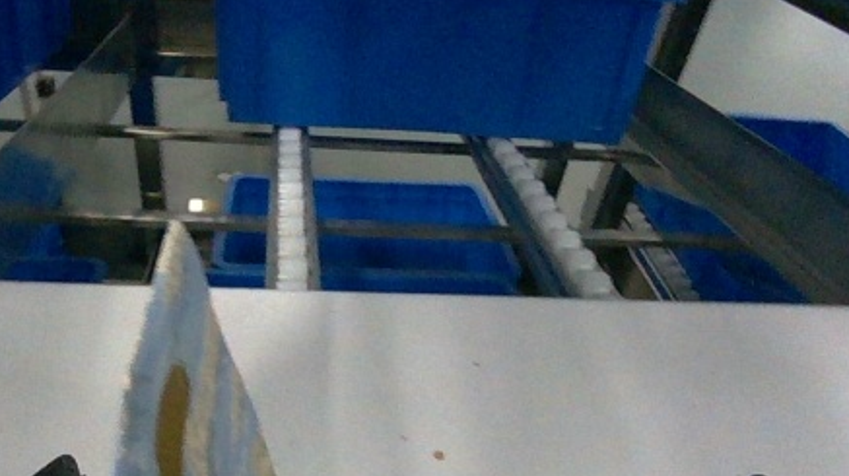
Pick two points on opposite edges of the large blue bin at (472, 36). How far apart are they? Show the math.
Physical span ~ 43.0 cm
Opposite edges: (218, 21), (647, 47)
Apparent span = sqrt((647 - 218)**2 + (47 - 21)**2) = 430 px
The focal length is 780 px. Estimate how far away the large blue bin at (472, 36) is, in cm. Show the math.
Distance from the camera = focal length * physical span / apparent span = 780 * 43.0 / 430 = 78.0 cm
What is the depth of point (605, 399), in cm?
40.1
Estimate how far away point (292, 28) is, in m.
0.757
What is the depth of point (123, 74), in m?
0.990
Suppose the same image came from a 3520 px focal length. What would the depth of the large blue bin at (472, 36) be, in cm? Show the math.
Distance from the camera = focal length * physical span / apparent span = 3520 * 43.0 / 430 = 352.0 cm
